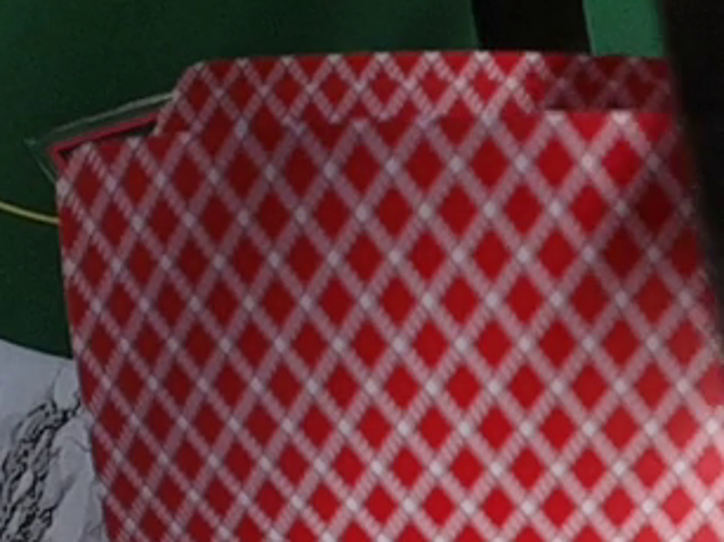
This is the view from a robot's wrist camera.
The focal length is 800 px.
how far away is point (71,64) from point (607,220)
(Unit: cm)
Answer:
20.9 cm
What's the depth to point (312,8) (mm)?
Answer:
205 mm
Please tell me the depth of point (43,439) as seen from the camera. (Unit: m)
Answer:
0.218 m
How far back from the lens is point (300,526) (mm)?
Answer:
53 mm
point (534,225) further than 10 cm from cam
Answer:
no
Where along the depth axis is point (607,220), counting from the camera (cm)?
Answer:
4.6 cm
